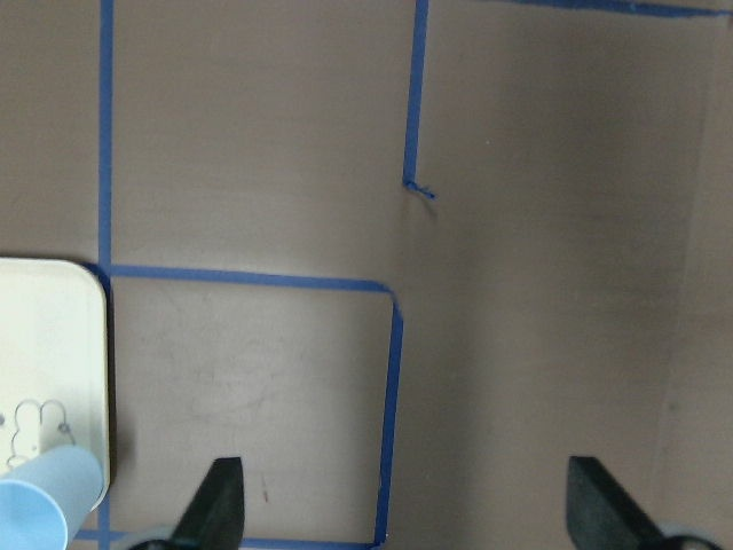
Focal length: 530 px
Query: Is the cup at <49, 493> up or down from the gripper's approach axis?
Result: Down.
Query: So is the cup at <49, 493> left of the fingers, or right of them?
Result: Left.
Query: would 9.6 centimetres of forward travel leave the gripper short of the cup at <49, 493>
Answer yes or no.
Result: Yes.
